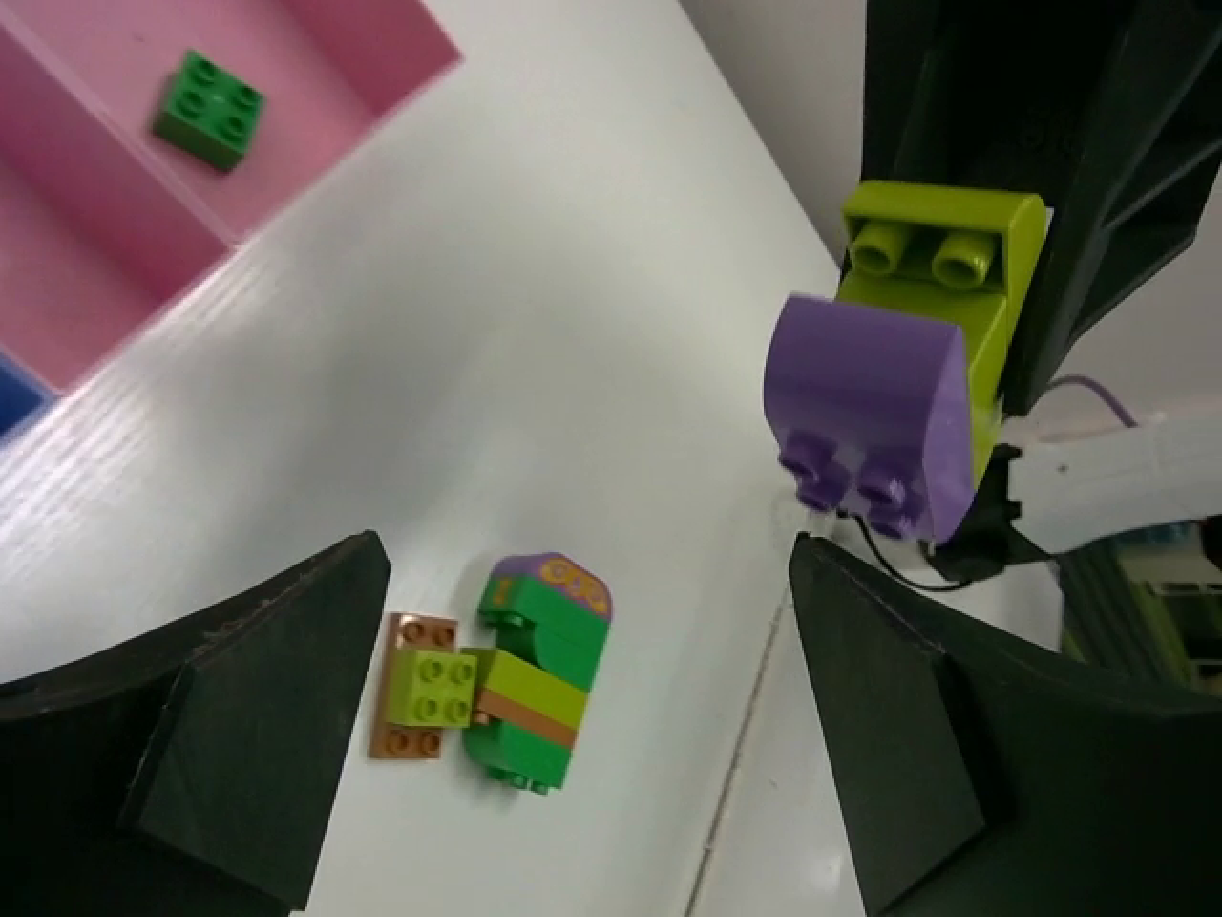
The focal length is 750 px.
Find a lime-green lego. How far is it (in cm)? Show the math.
Pixel: (430, 692)
Edge pixels: (390, 685), (472, 694)
Size in pixels = sqrt((472 - 390)^2 + (694 - 685)^2) = 82 px
Real size: about 3.6 cm
Depth = focal length * real size / size in pixels = 750 * 3.6 / 82 = 32.9 cm
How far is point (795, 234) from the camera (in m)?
0.677
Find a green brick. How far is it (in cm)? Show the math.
Pixel: (210, 109)
Edge pixels: (190, 151), (231, 76)
Size in pixels = sqrt((231 - 190)^2 + (151 - 76)^2) = 85 px
Real size: about 3.6 cm
Depth = focal length * real size / size in pixels = 750 * 3.6 / 85 = 31.8 cm
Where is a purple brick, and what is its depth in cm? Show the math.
Pixel: (867, 409)
Edge pixels: (763, 400), (970, 438)
Size in pixels = sqrt((970 - 763)^2 + (438 - 400)^2) = 210 px
Real size: about 3.8 cm
Depth = focal length * real size / size in pixels = 750 * 3.8 / 210 = 13.6 cm
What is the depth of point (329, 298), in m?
0.345
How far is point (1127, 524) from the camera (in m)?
0.467
